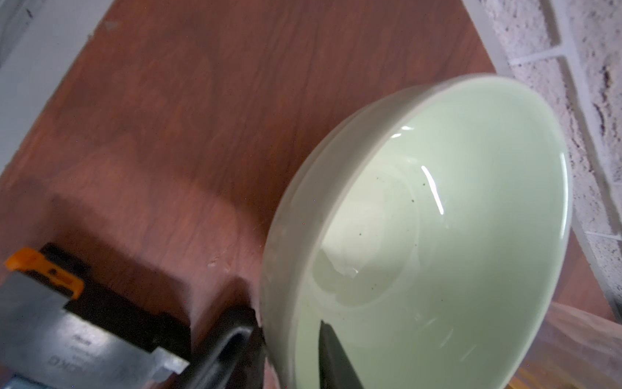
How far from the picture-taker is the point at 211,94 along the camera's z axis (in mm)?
115

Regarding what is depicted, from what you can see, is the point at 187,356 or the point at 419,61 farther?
the point at 419,61

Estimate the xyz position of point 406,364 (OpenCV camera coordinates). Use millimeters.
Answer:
(53, 90, 145)

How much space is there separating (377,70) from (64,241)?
0.596 feet

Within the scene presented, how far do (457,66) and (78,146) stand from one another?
0.775ft

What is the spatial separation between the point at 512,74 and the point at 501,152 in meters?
0.14

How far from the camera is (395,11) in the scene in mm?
156

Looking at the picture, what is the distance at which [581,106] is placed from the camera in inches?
8.79

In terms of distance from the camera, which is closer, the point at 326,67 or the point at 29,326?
the point at 29,326

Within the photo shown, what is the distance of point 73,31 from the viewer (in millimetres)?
91

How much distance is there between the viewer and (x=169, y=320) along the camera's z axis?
0.12 m

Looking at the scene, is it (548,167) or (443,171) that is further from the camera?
(443,171)

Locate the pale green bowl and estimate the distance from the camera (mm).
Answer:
(444, 232), 161 mm

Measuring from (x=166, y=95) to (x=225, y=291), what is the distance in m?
0.10

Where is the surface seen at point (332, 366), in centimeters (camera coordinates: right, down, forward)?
(0.6, 4.6, 7.2)

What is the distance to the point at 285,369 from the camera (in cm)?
7.1

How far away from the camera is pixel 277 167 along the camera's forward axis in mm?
137

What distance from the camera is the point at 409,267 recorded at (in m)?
0.17
